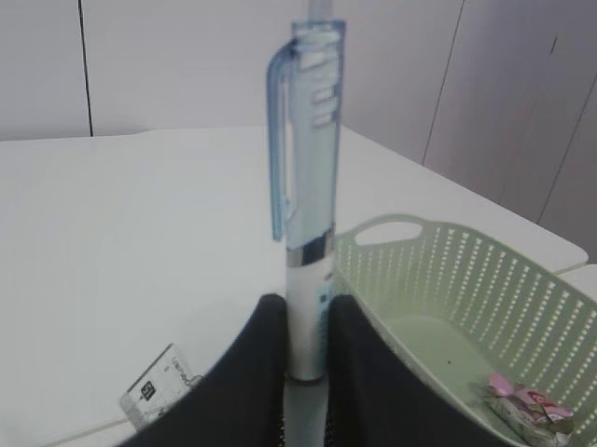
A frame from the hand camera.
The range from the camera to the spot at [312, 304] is 10 centimetres.
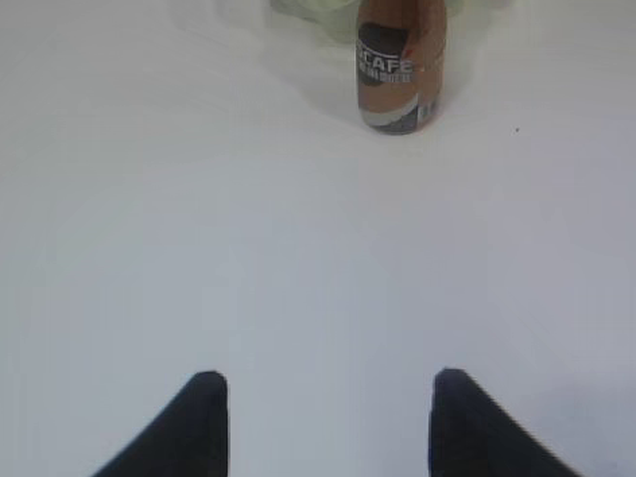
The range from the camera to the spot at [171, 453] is 9 centimetres.
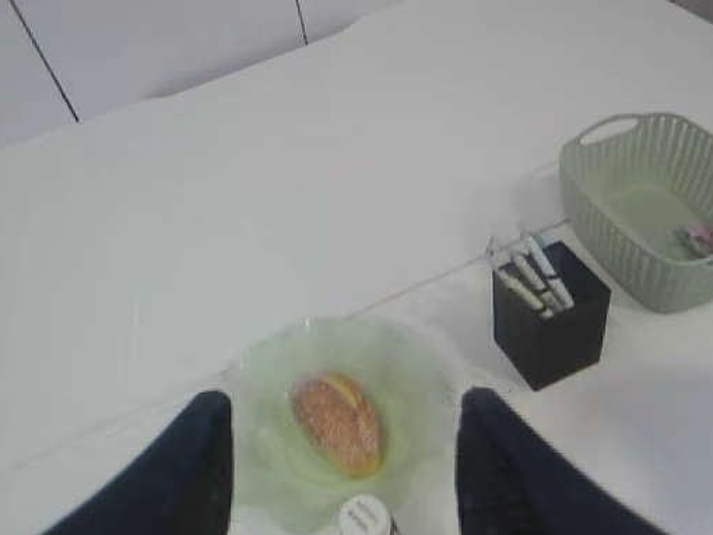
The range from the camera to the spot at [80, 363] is 76 centimetres.
